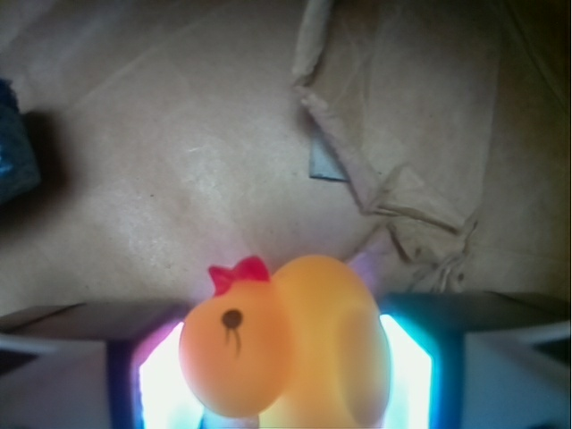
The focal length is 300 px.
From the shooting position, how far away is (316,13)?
62 millimetres

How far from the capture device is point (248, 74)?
0.06m

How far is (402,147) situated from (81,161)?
70 mm

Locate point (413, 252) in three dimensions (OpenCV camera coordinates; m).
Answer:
(0.030, 0.007, 0.061)

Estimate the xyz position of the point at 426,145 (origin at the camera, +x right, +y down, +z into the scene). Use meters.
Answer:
(0.033, -0.016, 0.062)

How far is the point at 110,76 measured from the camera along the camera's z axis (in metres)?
0.06

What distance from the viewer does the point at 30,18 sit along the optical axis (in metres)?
0.06

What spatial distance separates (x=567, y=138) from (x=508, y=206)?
0.94 inches

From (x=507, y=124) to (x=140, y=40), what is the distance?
8.5 centimetres

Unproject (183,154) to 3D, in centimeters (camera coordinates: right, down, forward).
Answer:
(-1.9, -1.4, 6.3)

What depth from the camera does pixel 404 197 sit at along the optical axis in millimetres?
62

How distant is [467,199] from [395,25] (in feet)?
0.14

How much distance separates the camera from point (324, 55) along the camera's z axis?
63 mm

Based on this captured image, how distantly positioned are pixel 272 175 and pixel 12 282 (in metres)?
0.06

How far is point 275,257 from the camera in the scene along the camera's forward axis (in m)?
0.06

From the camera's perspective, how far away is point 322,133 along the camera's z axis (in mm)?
63

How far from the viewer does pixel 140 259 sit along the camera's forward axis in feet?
0.20
